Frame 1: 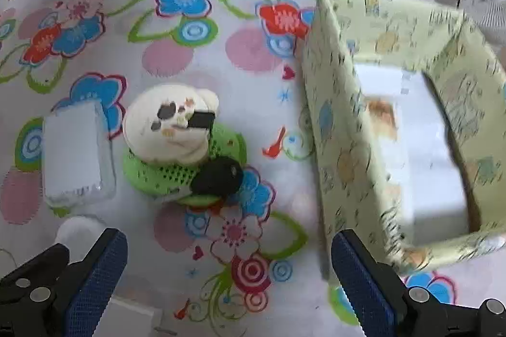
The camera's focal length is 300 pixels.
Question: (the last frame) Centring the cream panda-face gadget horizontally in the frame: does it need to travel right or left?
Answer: Right.

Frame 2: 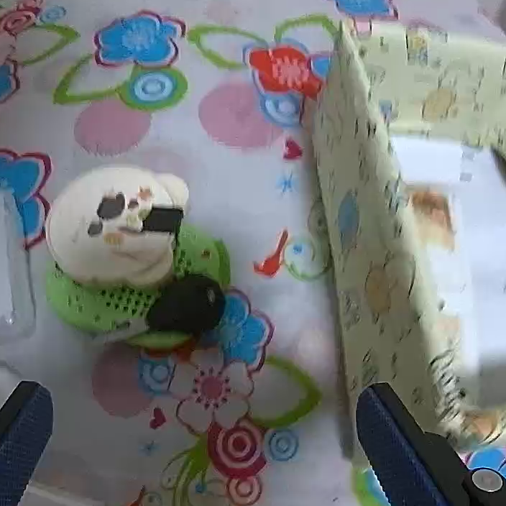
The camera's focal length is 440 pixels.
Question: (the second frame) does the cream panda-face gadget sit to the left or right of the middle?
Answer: Left.

